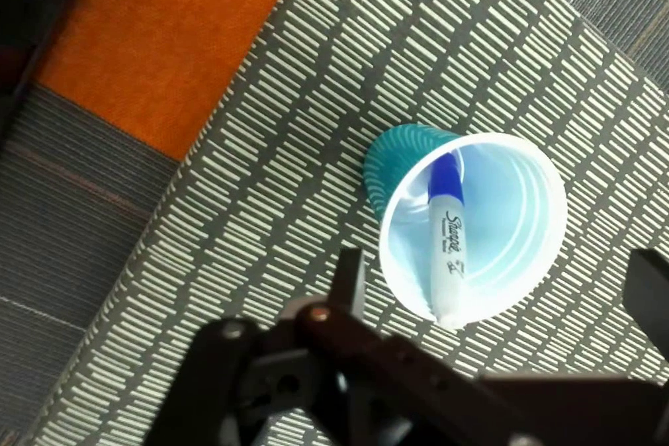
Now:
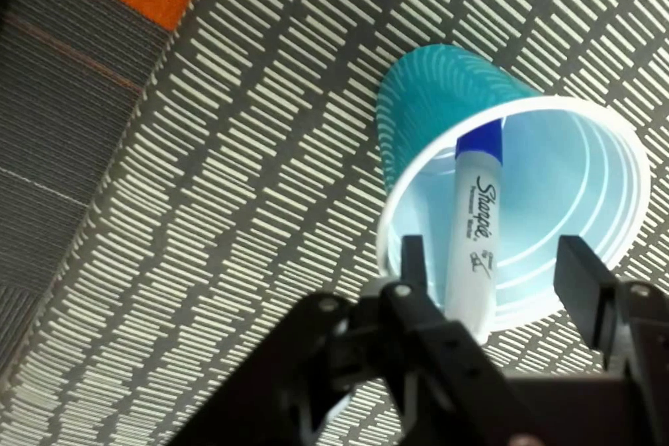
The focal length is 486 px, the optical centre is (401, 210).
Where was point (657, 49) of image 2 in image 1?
[568, 121]
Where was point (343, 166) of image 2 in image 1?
[338, 224]
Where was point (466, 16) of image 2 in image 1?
[426, 103]
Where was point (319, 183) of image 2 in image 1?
[318, 239]
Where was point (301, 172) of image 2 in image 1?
[304, 230]
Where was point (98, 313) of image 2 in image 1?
[119, 374]
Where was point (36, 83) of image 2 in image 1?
[27, 203]
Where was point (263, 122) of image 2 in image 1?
[274, 190]
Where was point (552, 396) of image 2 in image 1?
on the gripper
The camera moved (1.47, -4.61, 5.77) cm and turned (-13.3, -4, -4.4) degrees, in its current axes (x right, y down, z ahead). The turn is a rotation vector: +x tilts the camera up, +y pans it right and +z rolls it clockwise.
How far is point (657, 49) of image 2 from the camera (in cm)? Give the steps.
In image 1: (568, 121)
Lens distortion: small
Corrected for the turn = (568, 121) rotated by (13.3, 4, 4.4) degrees = (632, 9)
Shift in y = 9 − 49 = -40 px
Pixels from centre = 9 − 210 = -201 px
Depth = (focal length × move down − pixels from centre × move ahead) / shift = (486 × (-4.61) − (-201) × 5.77) / (-40) = (-2240.46 − (-1159.77)) / (-40) = -1080.69 / (-40) = 27.0 cm
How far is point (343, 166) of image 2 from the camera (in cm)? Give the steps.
In image 1: (338, 224)
Lens distortion: small
Corrected for the turn = (338, 224) rotated by (13.3, 4, 4.4) degrees = (375, 106)
Shift in y = 106 − 166 = -60 px
Pixels from centre = 106 − 210 = -104 px
Depth = (focal length × move down − pixels from centre × move ahead) / shift = (486 × (-4.61) − (-104) × 5.77) / (-60) = (-2240.46 − (-600.08)) / (-60) = -1640.38 / (-60) = 27.3 cm
